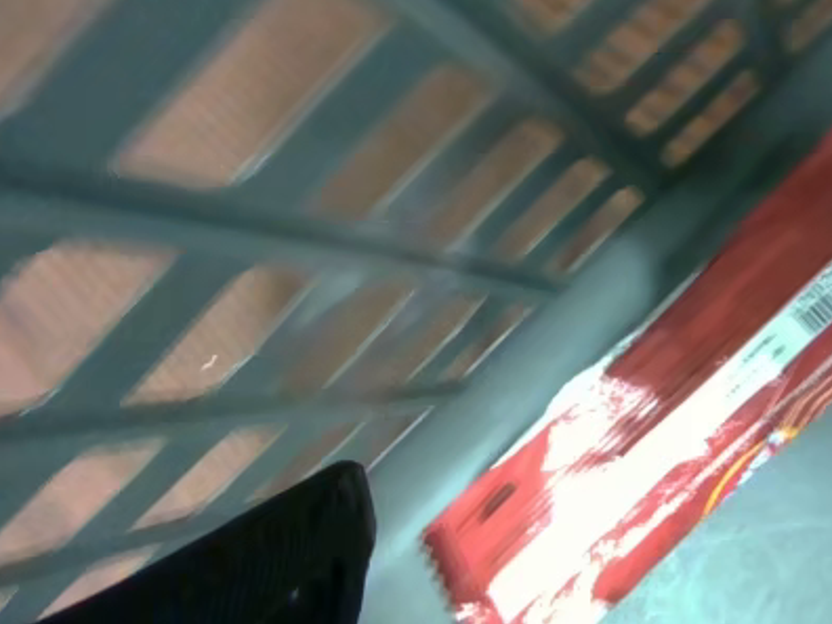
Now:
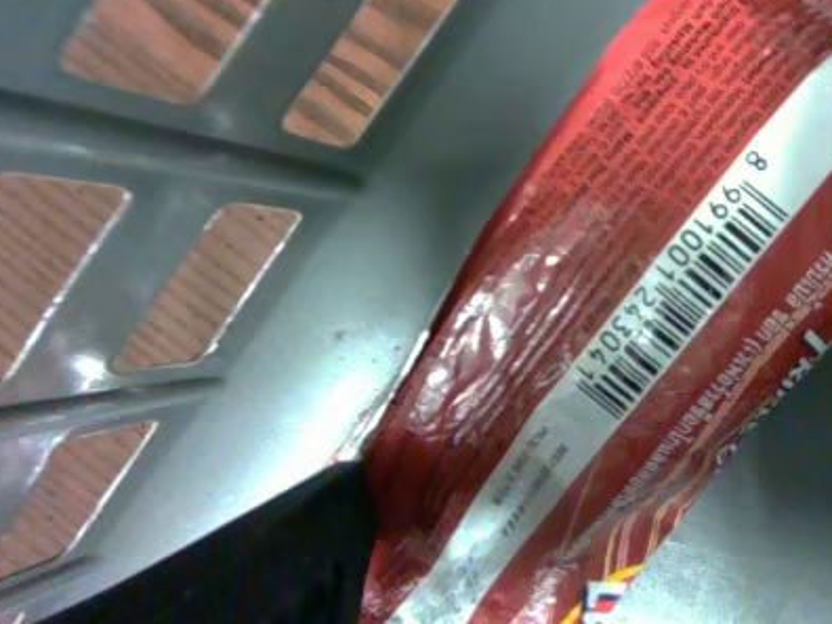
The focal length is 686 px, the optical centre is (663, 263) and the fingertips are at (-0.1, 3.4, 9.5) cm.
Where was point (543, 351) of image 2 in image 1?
[775, 296]
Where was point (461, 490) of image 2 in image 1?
[715, 358]
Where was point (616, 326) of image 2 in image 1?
[817, 284]
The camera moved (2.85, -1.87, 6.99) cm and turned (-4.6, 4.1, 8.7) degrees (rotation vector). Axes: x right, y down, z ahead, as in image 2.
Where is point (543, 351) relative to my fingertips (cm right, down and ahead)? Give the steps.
Same point in image 1: (775, 296)
Lens distortion: small
Without the rotation = (775, 296) rotated by (4.6, -4.1, -8.7) degrees = (725, 228)
Shift in x = 725 − 543 = 182 px
Pixels from centre = 725 − 663 = 62 px
Depth = (focal length × move right − pixels from centre × move ahead) / shift = (686 × 2.85 − 62 × 6.99) / 182 = (1955.1 − 433.38) / 182 = 1521.72 / 182 = 8.4 cm
Right of the camera = (x − centre x) × depth / focal length = (543 − 663) × 8.4 / 686 = -1.5 cm
Down from the camera = (y − centre y) × depth / focal length = (351 − 263) × 8.4 / 686 = 1.1 cm
From the fingertips = (right, down, depth) − fingertips = (-1.5, 1.1, 8.4) − (-0.1, 3.4, 9.5) = (-1.4, -2.3, -1.1) cm
If I closed now, would that point be between the fingertips? no
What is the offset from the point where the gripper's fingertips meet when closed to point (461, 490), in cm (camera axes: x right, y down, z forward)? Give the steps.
Same point in image 1: (715, 358)
Lens distortion: small
Without the rotation = (715, 358) rotated by (4.6, -4.1, -8.7) degrees = (675, 297)
Shift in x = 675 − 461 = 214 px
Pixels from centre = 675 − 663 = 12 px
Depth = (focal length × move right − pixels from centre × move ahead) / shift = (686 × 2.85 − 12 × 6.99) / 214 = (1955.1 − 83.88) / 214 = 1871.22 / 214 = 8.7 cm
Right of the camera = (x − centre x) × depth / focal length = (461 − 663) × 8.7 / 686 = -2.6 cm
Down from the camera = (y − centre y) × depth / focal length = (490 − 263) × 8.7 / 686 = 2.9 cm
From the fingertips = (right, down, depth) − fingertips = (-2.6, 2.9, 8.7) − (-0.1, 3.4, 9.5) = (-2.5, -0.5, -0.8) cm
If I closed now, would that point be between the fingertips? maybe
